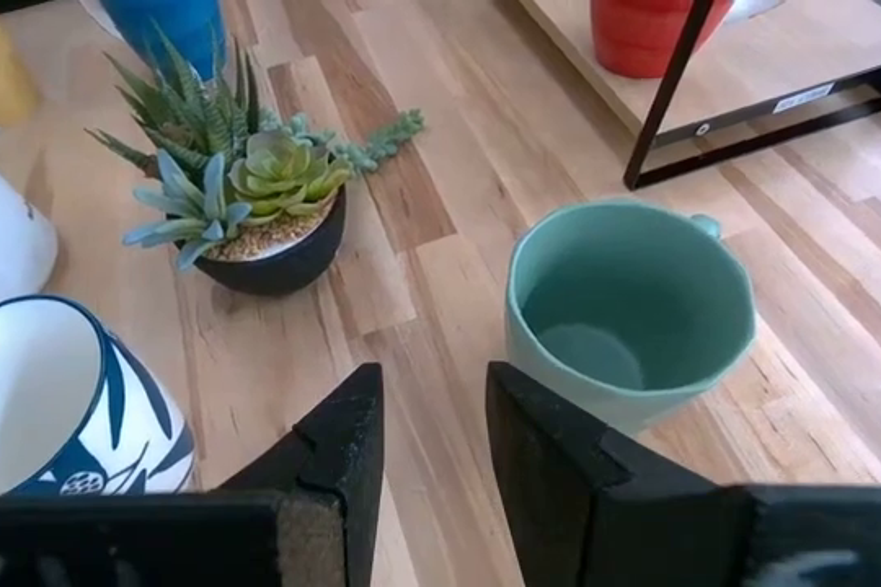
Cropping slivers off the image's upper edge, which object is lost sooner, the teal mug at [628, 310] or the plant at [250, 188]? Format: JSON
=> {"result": "the plant"}
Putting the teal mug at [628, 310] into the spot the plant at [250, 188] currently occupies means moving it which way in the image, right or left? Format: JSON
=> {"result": "left"}
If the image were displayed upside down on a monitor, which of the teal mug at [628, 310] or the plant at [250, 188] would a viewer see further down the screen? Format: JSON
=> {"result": "the plant"}
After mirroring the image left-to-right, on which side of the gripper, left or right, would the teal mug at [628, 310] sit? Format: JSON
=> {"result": "left"}
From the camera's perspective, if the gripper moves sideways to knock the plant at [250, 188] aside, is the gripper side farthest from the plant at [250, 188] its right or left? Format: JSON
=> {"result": "right"}
